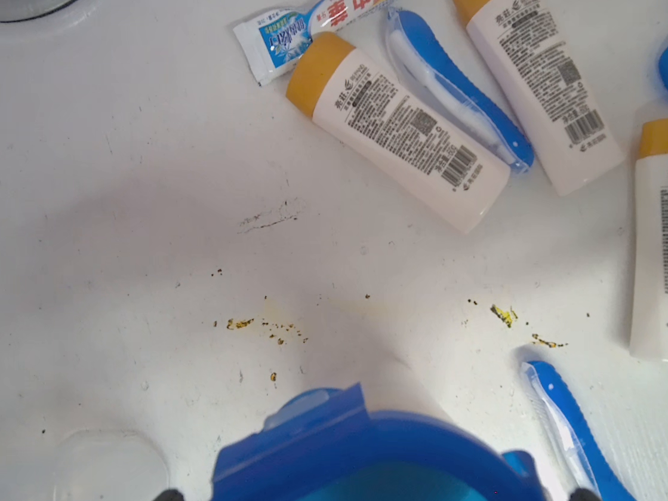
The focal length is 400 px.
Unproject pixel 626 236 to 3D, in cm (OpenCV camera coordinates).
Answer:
(16.4, -0.7, 21.6)

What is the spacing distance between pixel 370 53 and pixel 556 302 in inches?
6.49

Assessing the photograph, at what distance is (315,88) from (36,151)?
16.2 cm

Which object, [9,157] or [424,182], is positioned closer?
[424,182]

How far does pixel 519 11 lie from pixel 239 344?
22.1 cm

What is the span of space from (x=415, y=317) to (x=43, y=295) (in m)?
0.207

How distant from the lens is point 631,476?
20.4 centimetres

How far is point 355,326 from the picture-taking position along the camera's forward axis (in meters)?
0.220

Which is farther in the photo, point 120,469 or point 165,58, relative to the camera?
point 165,58

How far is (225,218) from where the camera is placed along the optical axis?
230 mm

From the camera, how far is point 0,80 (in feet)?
0.800

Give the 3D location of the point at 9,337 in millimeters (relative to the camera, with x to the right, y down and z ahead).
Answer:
(-178, 46, 230)

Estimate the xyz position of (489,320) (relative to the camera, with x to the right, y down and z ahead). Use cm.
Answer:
(8.7, 3.7, 21.6)

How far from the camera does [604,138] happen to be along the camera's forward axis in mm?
200

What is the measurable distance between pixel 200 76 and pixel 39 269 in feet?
0.445

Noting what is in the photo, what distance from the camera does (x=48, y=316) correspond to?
230mm

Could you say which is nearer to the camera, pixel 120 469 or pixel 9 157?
pixel 120 469

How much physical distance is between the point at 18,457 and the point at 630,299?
0.347 metres

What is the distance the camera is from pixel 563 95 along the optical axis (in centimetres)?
20.3

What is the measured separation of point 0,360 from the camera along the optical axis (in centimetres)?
22.9

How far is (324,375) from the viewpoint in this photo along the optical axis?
218 mm
